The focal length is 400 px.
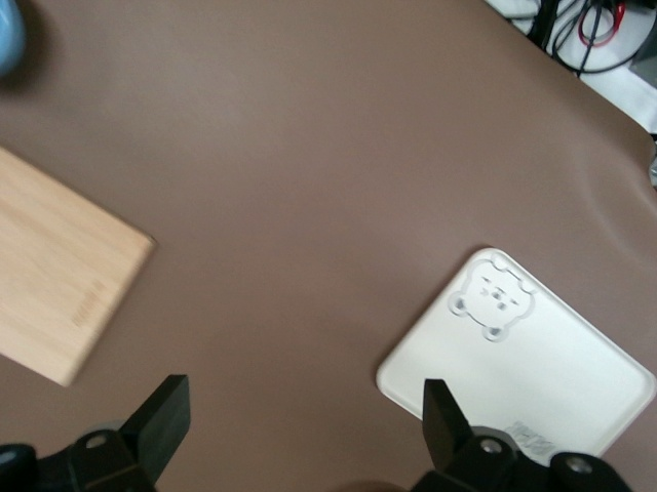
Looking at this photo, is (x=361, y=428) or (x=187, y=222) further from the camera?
(x=361, y=428)

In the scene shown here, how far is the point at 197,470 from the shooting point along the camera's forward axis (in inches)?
22.94

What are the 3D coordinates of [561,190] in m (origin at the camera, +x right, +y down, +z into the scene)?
(0.323, -0.085, 0.557)

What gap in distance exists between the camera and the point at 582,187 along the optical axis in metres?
0.559

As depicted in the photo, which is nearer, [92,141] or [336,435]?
[92,141]

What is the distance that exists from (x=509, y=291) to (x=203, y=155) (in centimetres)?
46.3

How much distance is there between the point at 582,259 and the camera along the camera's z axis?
0.577 meters

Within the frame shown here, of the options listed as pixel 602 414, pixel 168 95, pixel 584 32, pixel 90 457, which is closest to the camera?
pixel 90 457

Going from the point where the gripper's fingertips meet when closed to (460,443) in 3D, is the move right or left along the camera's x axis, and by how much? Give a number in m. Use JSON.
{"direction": "right", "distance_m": 0.047}

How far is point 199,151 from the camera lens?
1.672 ft

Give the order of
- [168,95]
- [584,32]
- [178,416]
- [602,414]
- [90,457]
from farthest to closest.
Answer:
[602,414]
[584,32]
[168,95]
[178,416]
[90,457]

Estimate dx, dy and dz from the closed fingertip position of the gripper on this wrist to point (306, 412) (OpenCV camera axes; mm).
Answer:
(-27, 176, 417)

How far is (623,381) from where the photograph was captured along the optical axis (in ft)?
1.987

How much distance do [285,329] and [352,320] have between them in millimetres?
95

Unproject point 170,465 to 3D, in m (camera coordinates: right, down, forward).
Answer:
(-0.236, 0.316, 0.578)

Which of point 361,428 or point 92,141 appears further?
point 361,428

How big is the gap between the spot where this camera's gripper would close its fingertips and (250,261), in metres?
0.390

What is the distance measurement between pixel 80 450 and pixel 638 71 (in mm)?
717

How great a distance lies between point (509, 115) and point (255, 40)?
1.139ft

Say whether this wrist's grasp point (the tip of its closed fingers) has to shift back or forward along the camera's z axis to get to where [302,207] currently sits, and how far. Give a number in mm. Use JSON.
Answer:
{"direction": "forward", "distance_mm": 368}

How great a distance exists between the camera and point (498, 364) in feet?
1.928

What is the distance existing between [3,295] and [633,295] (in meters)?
0.881

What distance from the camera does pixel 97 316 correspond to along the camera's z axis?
0.522 metres

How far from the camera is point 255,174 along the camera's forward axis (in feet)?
1.707

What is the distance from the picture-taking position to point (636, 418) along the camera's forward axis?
62.2cm

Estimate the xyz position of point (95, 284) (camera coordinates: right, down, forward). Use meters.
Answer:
(-0.306, 0.044, 0.514)

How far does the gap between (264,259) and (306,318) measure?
0.101 m
